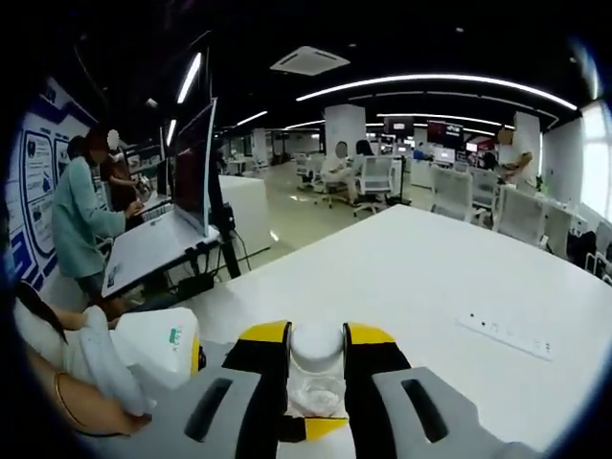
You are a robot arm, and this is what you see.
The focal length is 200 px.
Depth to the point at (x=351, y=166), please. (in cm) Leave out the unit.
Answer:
308.4
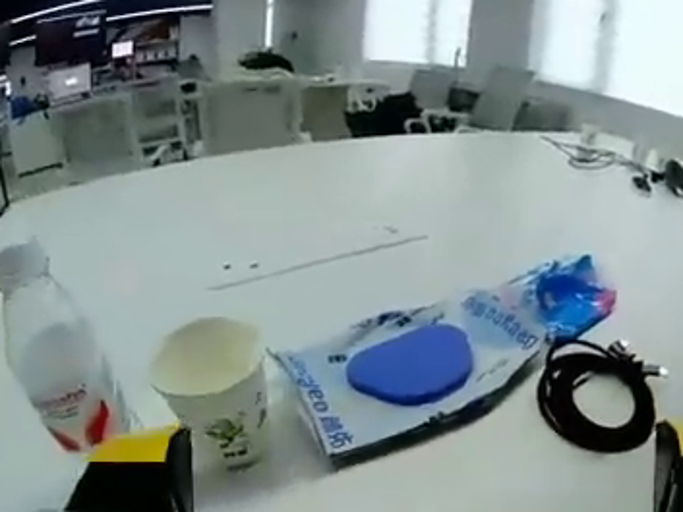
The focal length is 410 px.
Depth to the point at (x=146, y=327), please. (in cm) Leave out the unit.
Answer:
37.9
